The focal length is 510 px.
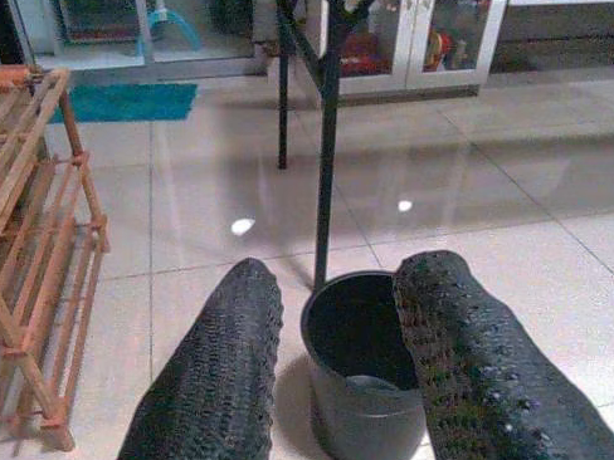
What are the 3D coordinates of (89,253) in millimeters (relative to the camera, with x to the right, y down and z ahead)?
(-525, 56, 1229)

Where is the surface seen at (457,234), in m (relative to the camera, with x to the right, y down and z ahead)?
(0.401, 0.011, 1.376)

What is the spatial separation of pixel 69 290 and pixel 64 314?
74 millimetres

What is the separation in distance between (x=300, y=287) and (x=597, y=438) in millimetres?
1138

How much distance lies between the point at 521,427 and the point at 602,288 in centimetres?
135.2

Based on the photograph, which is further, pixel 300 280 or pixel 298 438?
pixel 300 280

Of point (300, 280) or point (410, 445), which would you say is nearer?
point (410, 445)

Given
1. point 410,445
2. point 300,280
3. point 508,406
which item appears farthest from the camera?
point 300,280

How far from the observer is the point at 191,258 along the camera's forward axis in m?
1.250

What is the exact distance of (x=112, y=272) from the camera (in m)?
1.205

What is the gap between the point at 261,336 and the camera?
7.6 centimetres

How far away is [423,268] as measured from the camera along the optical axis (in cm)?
9.0

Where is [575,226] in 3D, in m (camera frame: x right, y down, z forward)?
(0.738, -0.009, 1.417)

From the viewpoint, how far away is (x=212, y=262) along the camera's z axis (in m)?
1.244

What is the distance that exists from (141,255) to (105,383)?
1.231 ft

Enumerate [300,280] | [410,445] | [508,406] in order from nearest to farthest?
[508,406] → [410,445] → [300,280]

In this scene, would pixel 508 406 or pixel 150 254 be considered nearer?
pixel 508 406

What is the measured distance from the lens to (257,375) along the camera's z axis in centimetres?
6.8

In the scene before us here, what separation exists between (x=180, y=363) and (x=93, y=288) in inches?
46.69

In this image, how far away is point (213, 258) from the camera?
1253 mm

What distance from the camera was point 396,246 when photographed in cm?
132.4

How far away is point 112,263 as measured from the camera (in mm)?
1229
